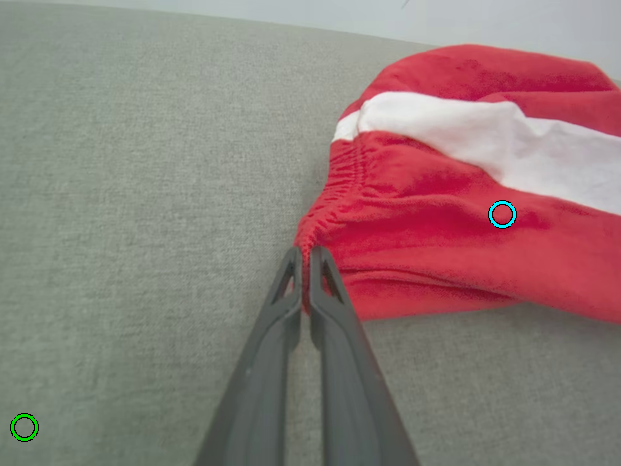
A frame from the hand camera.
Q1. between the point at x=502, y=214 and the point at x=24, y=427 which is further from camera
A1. The point at x=502, y=214.

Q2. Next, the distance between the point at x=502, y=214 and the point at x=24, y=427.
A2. About 187 mm.

